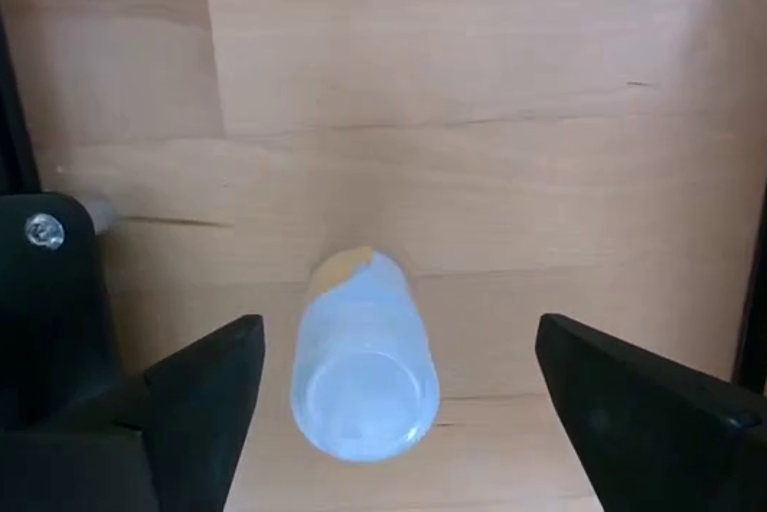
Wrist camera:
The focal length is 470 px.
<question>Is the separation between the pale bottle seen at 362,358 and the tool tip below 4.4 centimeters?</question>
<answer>Yes</answer>
